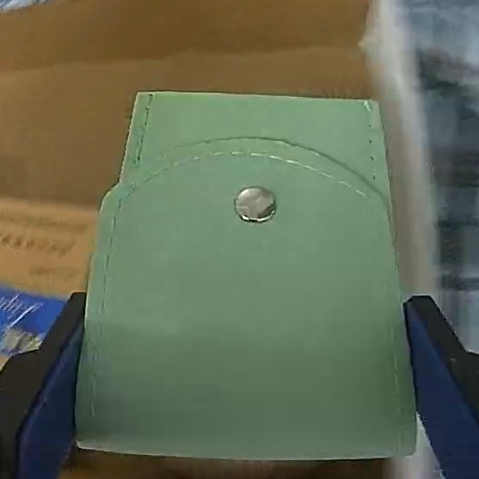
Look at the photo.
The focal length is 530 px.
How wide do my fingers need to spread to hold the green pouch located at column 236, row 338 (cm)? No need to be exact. 7cm
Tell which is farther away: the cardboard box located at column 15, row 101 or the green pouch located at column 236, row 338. the cardboard box
